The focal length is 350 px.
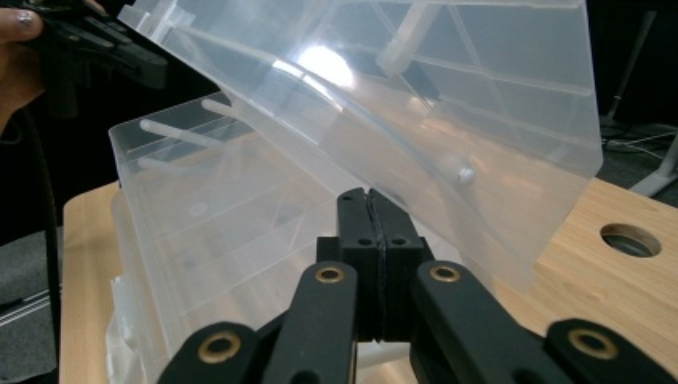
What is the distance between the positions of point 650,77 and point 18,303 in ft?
9.067

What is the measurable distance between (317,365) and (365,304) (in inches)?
1.32

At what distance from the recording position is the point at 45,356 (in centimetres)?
105.3

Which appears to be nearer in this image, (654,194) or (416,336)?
(416,336)

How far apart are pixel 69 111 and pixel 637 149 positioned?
2.015 m

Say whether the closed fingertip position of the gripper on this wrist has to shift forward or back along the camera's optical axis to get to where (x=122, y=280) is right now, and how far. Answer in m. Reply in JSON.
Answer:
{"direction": "forward", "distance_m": 0.137}

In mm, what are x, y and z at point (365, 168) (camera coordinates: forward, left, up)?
(99, -8, 7)

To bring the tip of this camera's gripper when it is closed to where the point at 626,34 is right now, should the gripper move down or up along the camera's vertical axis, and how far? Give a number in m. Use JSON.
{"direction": "up", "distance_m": 0.734}

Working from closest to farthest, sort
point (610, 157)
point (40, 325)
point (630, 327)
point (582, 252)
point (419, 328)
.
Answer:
point (419, 328)
point (630, 327)
point (582, 252)
point (40, 325)
point (610, 157)

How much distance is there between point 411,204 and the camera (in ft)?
0.344

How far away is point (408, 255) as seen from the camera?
0.080m

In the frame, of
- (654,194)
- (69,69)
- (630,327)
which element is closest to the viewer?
(630,327)

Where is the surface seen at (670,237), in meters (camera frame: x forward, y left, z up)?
(0.349, -0.336, -0.046)

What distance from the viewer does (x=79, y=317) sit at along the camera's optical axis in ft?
1.153

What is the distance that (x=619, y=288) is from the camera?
1.012 feet

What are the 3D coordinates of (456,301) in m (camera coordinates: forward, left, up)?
(0.062, -0.021, -0.020)

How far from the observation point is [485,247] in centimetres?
13.4

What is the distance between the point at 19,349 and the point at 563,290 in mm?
1474

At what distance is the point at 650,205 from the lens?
0.388m

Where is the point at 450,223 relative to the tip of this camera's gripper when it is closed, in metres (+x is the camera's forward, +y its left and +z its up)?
(0.001, -0.028, -0.004)

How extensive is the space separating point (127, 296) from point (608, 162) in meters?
1.853

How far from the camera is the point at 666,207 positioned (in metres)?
0.384

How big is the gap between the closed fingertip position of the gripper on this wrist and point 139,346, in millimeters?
191

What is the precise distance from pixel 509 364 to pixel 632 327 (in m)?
0.327

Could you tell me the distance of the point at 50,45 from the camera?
295 millimetres

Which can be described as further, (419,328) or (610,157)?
(610,157)

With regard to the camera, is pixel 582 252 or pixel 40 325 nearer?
pixel 582 252
